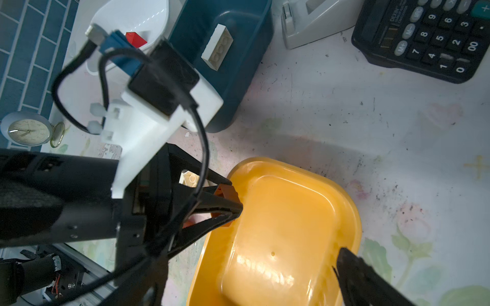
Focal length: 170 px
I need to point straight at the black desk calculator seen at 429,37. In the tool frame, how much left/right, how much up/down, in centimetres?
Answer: Right: 22.2 cm, up: 11.8 cm.
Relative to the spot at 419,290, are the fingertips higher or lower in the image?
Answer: Higher.
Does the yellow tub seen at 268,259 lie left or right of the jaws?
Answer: Right.
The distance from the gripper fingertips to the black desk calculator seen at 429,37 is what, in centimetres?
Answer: Approx. 31.4 cm.
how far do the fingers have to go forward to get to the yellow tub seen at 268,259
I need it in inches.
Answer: Approx. 4.1 in.
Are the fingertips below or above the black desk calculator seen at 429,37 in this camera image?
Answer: Below.
